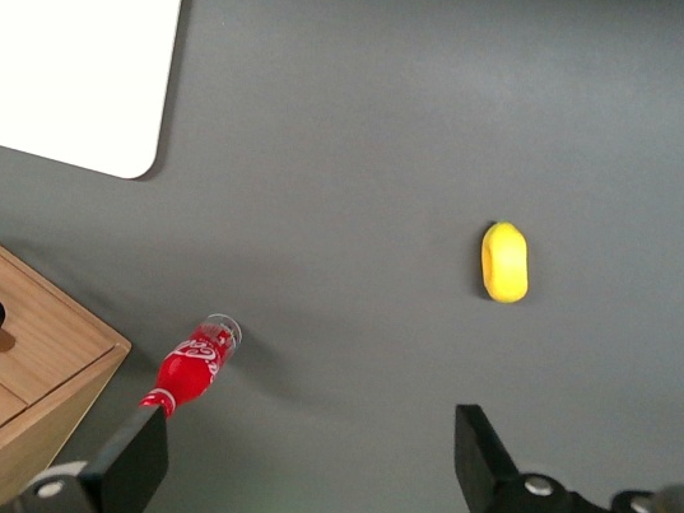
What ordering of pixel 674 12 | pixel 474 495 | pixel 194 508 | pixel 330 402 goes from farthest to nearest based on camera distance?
pixel 194 508
pixel 330 402
pixel 674 12
pixel 474 495

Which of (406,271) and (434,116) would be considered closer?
(434,116)

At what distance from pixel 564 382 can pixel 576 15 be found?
40.1 centimetres

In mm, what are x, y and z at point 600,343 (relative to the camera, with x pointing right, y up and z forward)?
(295, -99, 563)

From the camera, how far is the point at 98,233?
58.2 centimetres

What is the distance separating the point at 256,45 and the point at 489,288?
35.7cm

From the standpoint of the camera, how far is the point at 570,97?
1.650 ft

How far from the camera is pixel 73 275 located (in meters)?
0.598

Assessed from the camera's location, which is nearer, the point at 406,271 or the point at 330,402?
the point at 406,271

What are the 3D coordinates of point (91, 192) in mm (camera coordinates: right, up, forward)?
(-296, 75, 570)

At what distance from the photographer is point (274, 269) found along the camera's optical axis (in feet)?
1.882

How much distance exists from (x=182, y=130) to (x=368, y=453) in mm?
451

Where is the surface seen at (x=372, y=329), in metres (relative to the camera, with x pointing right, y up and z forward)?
(0.036, -0.085, 0.582)

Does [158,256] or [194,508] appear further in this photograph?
[194,508]

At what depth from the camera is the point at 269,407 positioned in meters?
0.618

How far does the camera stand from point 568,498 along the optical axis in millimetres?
93

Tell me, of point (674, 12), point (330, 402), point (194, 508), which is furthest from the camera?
point (194, 508)

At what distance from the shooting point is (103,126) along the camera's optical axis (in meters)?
0.546

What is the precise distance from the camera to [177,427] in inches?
25.09

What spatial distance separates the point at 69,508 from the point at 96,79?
552mm

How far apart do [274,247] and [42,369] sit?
267mm

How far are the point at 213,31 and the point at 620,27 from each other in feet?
1.367

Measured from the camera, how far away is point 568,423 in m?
0.590
